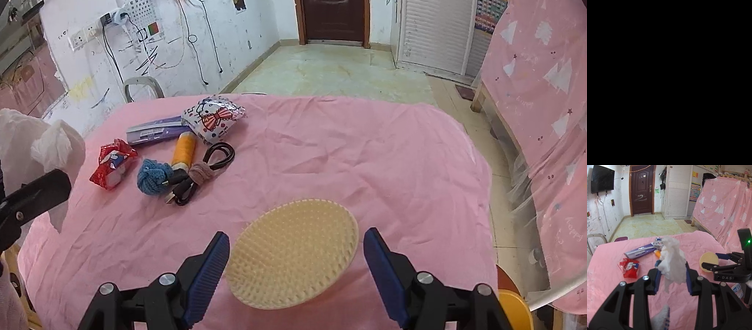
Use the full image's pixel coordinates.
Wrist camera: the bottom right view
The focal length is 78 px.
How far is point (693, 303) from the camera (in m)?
0.137
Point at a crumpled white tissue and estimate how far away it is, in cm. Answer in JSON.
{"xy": [671, 256], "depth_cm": 10.1}
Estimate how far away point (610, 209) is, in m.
1.257
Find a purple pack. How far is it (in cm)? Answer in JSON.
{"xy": [639, 252], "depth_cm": 23.0}
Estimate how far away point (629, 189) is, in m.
1.824
